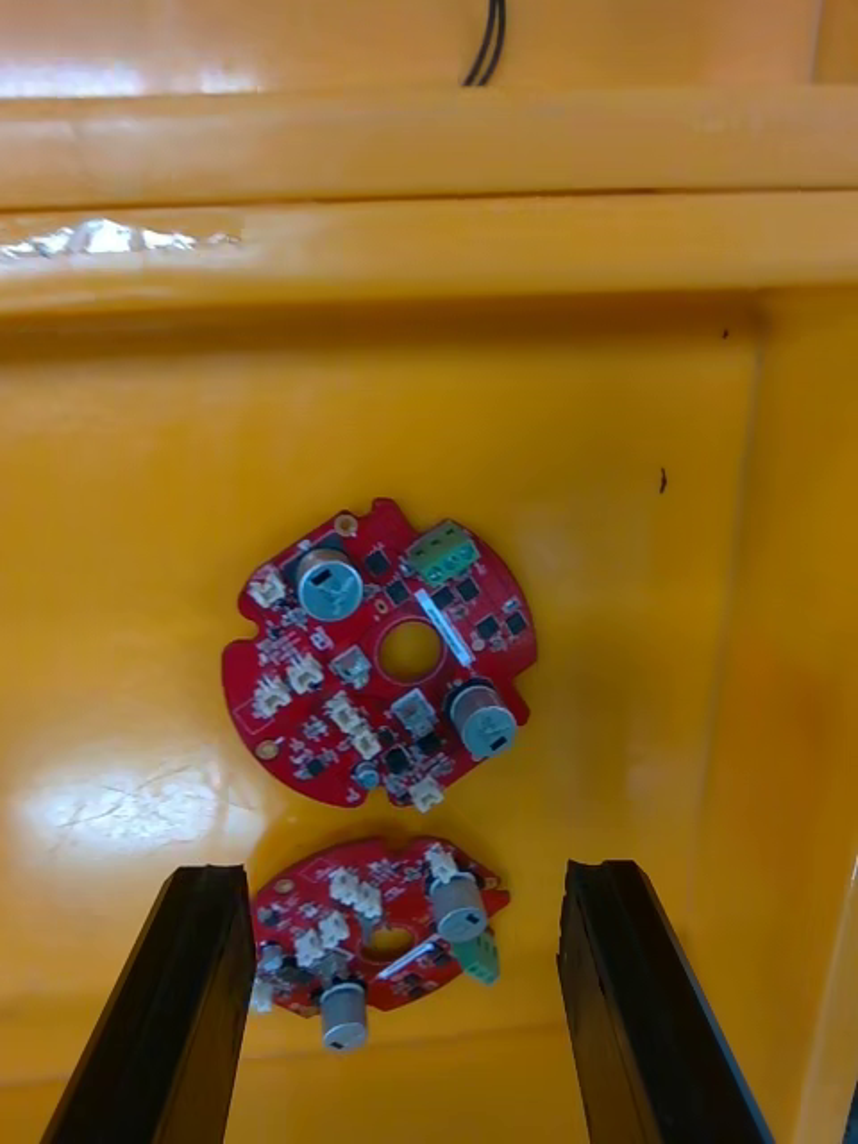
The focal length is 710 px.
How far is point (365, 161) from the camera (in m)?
0.113
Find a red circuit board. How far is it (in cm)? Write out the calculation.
Pixel: (496, 626)
Opposite edges: (251, 749), (506, 568)
Apparent size = sqrt((506 - 251)^2 + (749 - 568)^2) = 313 px
Real size ≈ 9.0 cm
Depth = focal length * real size / apparent size = 710 * 9.0 / 313 = 20.4 cm
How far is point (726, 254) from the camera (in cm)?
12.2
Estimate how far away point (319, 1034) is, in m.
0.264
